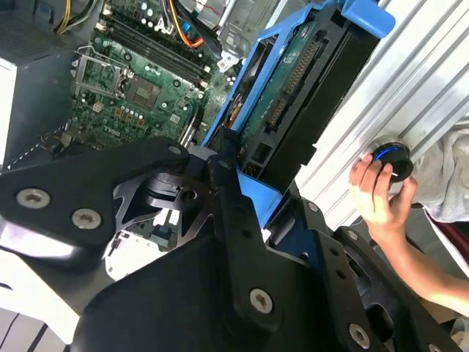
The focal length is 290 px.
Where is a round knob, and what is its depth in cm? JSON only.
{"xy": [390, 158], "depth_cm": 44.5}
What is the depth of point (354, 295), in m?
0.08
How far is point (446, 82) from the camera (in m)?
0.43
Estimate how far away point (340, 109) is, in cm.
45.5
